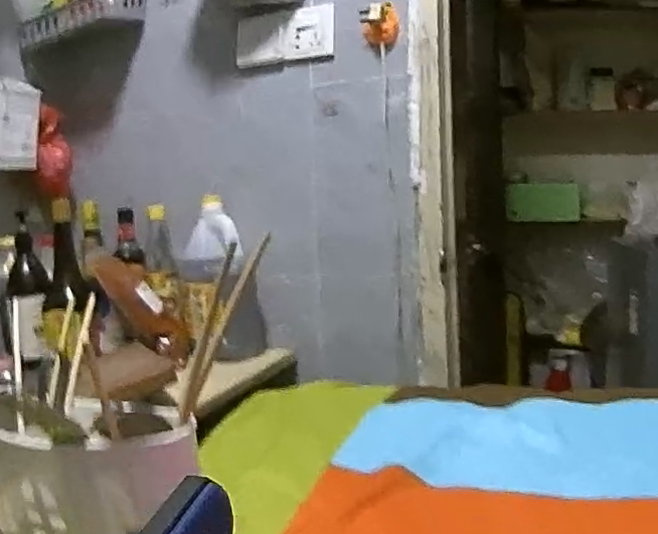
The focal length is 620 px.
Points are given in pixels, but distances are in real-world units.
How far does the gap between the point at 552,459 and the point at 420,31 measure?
26.41 inches

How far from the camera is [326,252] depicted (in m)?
0.98

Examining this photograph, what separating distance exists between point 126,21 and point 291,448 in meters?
0.86

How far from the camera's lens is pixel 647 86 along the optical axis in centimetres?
188.6

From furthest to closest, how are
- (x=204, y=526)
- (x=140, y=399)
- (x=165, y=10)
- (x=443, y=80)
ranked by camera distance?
(x=165, y=10)
(x=443, y=80)
(x=140, y=399)
(x=204, y=526)

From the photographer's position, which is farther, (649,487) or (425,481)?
(425,481)

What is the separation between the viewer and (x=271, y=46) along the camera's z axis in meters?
0.97

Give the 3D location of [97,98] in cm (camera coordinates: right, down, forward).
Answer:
(-46.8, -32.6, 112.7)

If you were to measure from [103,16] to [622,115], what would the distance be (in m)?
1.72

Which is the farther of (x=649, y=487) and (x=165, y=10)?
(x=165, y=10)

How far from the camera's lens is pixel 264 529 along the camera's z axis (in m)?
0.43

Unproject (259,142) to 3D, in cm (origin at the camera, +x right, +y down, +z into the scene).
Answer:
(-11.9, -20.2, 99.9)

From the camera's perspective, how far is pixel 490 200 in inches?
67.61

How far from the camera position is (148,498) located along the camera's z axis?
0.30 m

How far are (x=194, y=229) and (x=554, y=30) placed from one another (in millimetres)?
1585

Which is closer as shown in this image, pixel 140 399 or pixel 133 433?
pixel 133 433

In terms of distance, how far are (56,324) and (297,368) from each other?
40.8 cm

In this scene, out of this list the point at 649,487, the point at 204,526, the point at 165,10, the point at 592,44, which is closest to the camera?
the point at 204,526

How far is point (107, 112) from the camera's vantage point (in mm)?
1119

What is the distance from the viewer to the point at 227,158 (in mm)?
1024

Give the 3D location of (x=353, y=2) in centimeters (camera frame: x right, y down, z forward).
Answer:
(2.2, -41.7, 91.9)

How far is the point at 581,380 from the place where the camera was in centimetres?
179.3

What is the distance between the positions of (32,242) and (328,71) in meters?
0.58
